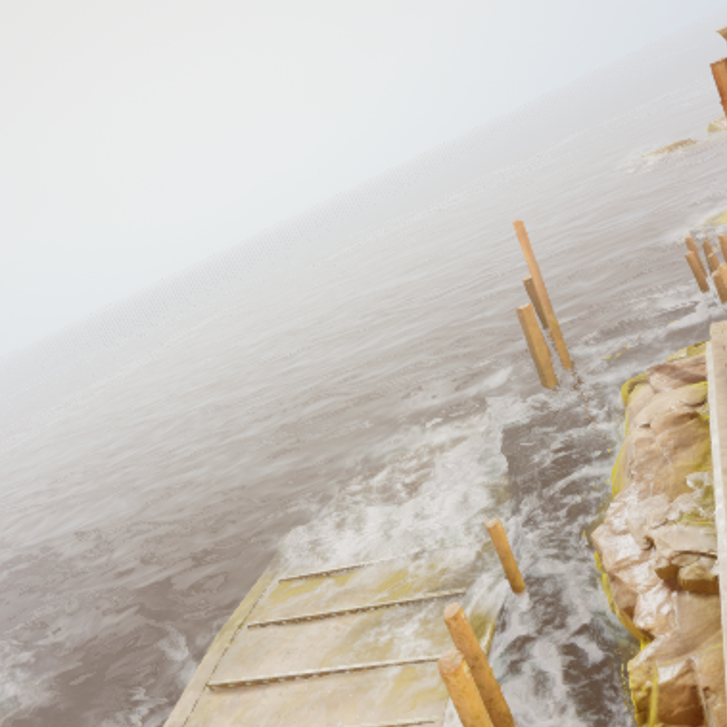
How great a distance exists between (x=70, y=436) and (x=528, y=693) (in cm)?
5409

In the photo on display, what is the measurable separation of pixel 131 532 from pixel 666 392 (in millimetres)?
22616

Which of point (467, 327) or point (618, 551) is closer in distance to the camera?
point (618, 551)

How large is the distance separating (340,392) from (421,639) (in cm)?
2042

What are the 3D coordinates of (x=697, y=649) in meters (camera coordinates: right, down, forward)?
(4.22, 3.59, 7.81)

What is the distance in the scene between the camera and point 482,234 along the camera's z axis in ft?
182

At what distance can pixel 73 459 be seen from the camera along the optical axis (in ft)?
152

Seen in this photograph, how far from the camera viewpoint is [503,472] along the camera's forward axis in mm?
17591

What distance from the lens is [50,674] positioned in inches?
732

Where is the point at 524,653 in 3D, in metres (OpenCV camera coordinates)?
(3.06, 5.47, 11.79)

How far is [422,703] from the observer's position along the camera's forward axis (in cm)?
1042

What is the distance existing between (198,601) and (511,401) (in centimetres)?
1218

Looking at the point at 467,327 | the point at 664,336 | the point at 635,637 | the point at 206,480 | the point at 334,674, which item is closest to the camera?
the point at 635,637

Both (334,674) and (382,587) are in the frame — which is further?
(382,587)

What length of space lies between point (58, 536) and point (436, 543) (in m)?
24.1

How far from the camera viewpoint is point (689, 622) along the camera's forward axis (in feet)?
26.8

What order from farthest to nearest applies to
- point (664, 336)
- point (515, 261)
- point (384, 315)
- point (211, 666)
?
point (384, 315) → point (515, 261) → point (664, 336) → point (211, 666)

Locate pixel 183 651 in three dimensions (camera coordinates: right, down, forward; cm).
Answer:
(-491, 782, 1714)

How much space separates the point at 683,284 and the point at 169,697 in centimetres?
2270

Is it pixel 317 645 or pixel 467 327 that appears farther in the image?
pixel 467 327

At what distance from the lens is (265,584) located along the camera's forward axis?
653 inches

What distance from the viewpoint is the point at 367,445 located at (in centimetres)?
2406

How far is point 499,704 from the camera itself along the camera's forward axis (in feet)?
30.8
